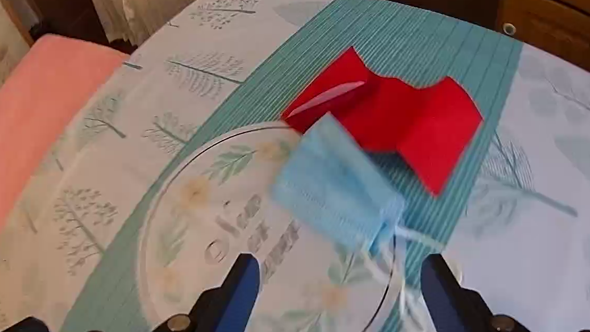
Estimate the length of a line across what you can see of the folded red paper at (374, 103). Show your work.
Actual span ≈ 12.9 cm
Edge pixels: (317, 76), (466, 148)
Span in the image = sqrt((466 - 317)^2 + (148 - 76)^2) = 165 px
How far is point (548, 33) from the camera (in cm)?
61.1
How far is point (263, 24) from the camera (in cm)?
34.8
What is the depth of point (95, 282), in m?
0.204
